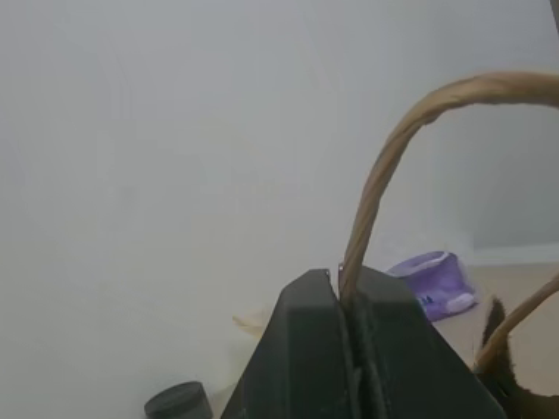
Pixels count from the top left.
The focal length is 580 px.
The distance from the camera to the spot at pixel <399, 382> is 6.2 centimetres.
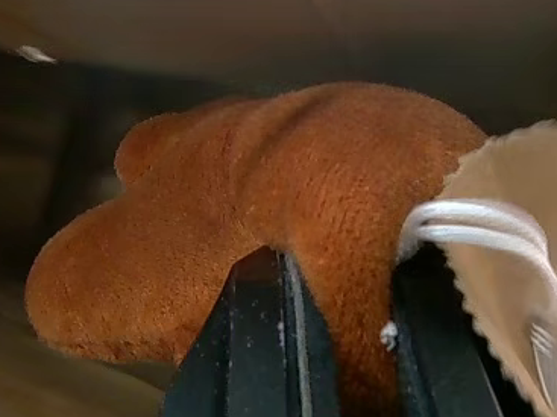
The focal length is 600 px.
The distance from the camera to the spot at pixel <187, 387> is 6.4 centimetres.
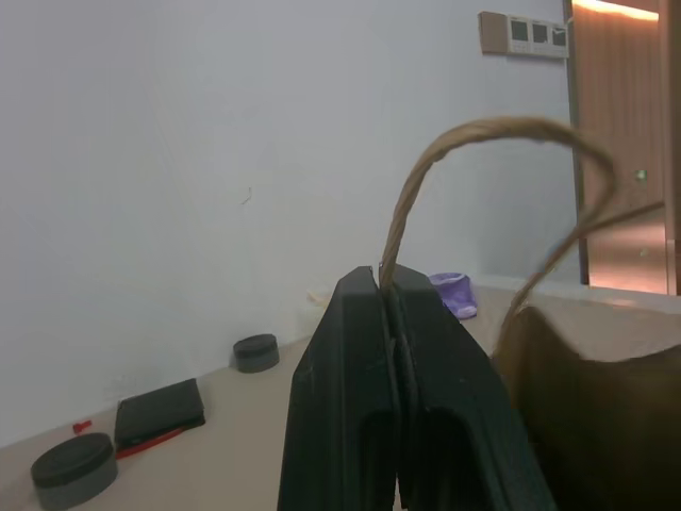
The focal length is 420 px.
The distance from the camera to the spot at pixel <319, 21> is 75.6 centimetres.
